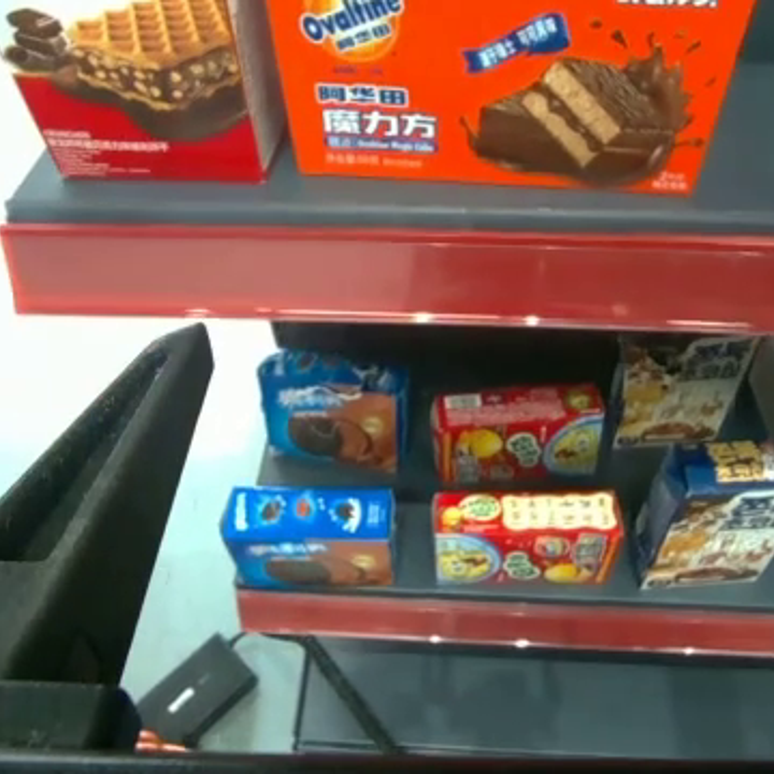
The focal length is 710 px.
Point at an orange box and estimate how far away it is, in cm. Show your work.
Location: (519, 93)
Opposite edges: (284, 97), (723, 97)
Size in the image = 723 − 284 = 439 px
True size ≈ 15.5 cm
Distance from the camera = focal length × true size ÷ size in the image = 710 × 15.5 ÷ 439 = 25.1 cm
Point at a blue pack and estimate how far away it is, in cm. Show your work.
Location: (308, 536)
Opposite edges: (224, 537), (390, 537)
Size in the image = 390 − 224 = 166 px
True size ≈ 11.8 cm
Distance from the camera = focal length × true size ÷ size in the image = 710 × 11.8 ÷ 166 = 50.5 cm
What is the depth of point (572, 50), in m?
0.231
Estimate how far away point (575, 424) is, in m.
0.534
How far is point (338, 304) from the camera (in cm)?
27.1
